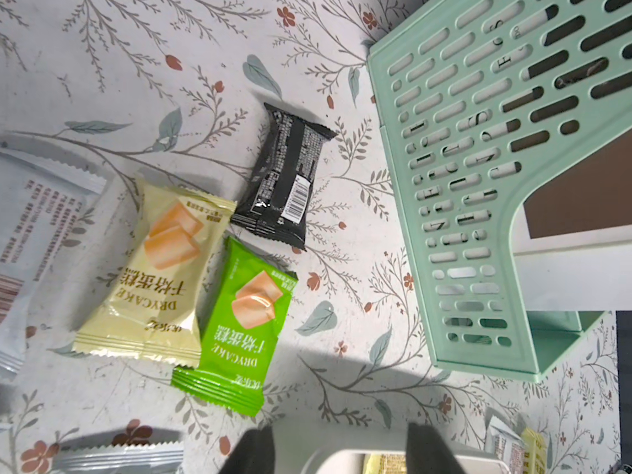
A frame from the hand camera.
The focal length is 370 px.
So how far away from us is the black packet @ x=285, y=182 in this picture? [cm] Looks like 23.4 centimetres.
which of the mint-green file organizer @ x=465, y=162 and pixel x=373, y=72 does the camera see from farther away Pixel x=373, y=72 is the more distant one.
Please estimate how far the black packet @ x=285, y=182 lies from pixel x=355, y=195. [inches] Somewhere around 3.0 inches.
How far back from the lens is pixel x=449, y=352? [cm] Around 29.9 centimetres.
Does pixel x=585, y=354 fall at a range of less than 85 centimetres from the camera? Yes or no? yes
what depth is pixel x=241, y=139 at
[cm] I'd estimate 24.3 centimetres.
